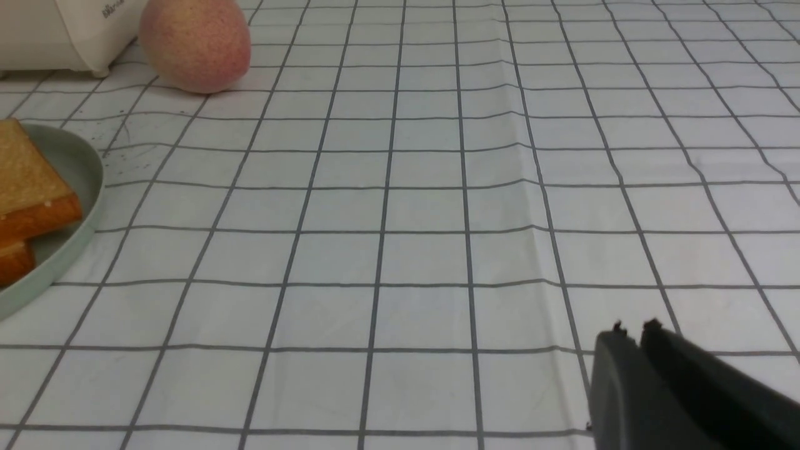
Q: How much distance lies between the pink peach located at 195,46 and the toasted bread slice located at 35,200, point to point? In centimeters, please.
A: About 15.5 cm.
